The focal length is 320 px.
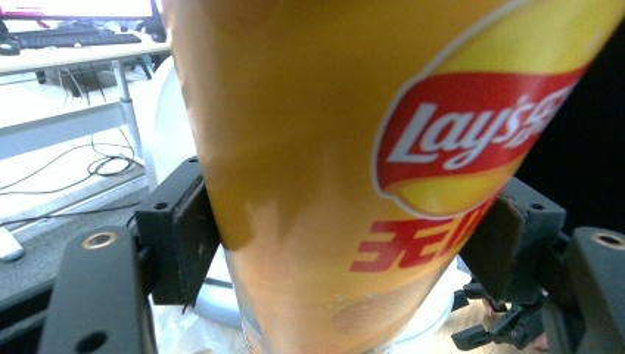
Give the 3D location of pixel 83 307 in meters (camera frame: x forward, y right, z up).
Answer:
(0.053, -0.038, -0.022)

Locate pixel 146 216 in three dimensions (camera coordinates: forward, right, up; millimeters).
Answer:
(71, -37, -9)

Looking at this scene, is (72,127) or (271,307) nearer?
(271,307)

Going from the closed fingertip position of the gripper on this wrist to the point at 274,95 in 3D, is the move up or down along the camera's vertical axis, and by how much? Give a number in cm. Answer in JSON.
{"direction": "up", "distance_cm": 1.8}

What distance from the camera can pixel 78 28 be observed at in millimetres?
1408

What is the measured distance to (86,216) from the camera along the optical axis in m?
1.503

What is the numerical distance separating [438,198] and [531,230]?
3.5cm

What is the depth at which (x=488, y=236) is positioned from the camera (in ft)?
0.279

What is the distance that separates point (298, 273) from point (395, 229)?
24mm

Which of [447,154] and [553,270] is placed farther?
[553,270]

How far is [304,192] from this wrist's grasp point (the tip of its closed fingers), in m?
0.059

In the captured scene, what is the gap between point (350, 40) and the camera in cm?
3.9

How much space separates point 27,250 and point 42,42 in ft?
2.719

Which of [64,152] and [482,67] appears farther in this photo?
[64,152]

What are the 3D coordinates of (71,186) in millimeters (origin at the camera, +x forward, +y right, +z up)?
(1674, -1267, -55)

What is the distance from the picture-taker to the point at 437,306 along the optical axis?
0.189 metres

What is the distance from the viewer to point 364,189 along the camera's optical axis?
53 mm

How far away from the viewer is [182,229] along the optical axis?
7.4 centimetres

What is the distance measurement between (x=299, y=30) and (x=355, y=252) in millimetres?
42

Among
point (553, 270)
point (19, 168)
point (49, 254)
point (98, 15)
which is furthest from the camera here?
point (19, 168)

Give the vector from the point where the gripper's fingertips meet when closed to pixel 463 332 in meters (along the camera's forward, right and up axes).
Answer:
(0.258, 0.168, -0.176)

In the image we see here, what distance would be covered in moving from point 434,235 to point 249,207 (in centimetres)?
3.7

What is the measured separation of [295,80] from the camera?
0.043m

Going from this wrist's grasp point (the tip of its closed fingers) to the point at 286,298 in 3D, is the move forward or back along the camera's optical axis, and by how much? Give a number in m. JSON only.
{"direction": "back", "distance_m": 0.035}

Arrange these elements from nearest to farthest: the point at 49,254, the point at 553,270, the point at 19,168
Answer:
the point at 553,270, the point at 49,254, the point at 19,168

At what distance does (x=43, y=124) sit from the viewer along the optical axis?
1.492m

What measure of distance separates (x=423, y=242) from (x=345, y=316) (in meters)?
0.029
